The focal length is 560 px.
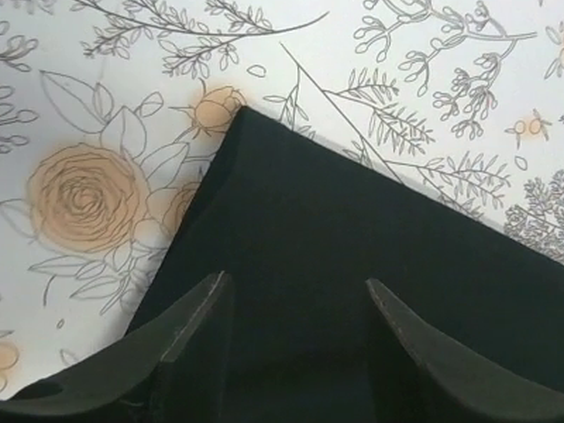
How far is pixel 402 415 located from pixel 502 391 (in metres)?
0.02

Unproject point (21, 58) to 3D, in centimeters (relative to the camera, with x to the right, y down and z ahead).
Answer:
(-8.3, -4.9, 17.8)

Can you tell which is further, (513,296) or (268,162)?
(513,296)

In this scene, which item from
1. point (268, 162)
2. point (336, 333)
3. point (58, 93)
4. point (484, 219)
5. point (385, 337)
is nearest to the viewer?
point (385, 337)

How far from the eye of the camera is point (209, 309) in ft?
0.38

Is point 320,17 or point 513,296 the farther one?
point 513,296

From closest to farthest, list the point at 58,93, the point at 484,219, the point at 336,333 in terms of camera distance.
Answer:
the point at 58,93 → the point at 336,333 → the point at 484,219

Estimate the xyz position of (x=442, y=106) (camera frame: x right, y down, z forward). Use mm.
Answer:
(67, -44, 229)

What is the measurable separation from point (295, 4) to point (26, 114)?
99mm

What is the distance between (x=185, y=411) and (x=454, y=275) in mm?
180

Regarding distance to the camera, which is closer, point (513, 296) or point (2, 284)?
point (2, 284)

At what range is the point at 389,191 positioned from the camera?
0.750 ft

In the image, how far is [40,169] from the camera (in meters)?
0.19

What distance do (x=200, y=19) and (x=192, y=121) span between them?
0.116 feet

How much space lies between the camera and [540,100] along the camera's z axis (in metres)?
0.24

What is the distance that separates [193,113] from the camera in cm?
19.9

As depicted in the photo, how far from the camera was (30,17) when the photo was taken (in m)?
0.18

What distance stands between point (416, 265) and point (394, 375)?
15.0cm

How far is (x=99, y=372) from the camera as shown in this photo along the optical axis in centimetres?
8.1

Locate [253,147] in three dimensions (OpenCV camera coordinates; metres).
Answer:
(-0.011, -0.024, 0.206)

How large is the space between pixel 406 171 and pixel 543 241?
88 mm

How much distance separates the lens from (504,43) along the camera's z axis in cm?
23.0

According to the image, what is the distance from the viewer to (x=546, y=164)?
0.25 m
